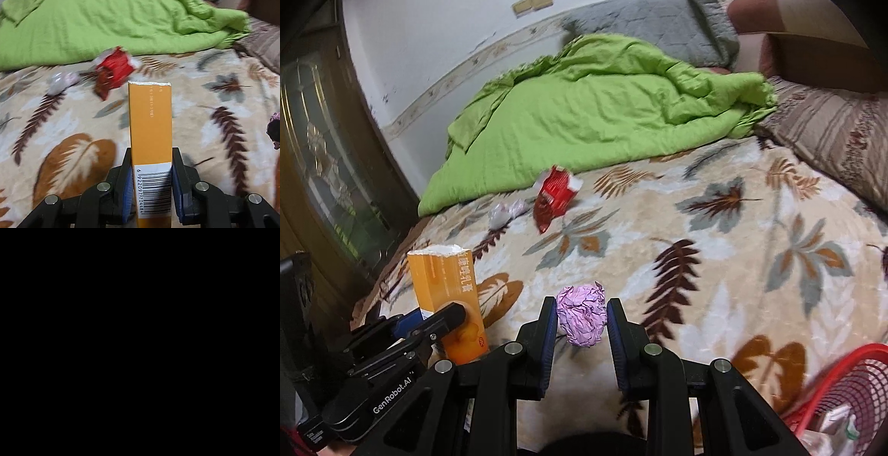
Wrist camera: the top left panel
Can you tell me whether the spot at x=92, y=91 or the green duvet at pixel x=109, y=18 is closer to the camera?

the spot at x=92, y=91

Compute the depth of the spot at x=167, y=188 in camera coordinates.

roughly 10.0 centimetres

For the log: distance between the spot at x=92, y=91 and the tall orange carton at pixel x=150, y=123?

roughly 33.3 centimetres

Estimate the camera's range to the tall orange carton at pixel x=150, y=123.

roughly 9.7 centimetres

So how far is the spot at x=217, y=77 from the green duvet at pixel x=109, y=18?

roughly 44.0 centimetres

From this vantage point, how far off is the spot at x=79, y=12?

roughly 54.8 centimetres

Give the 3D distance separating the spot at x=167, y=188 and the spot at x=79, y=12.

roughly 66.4 centimetres

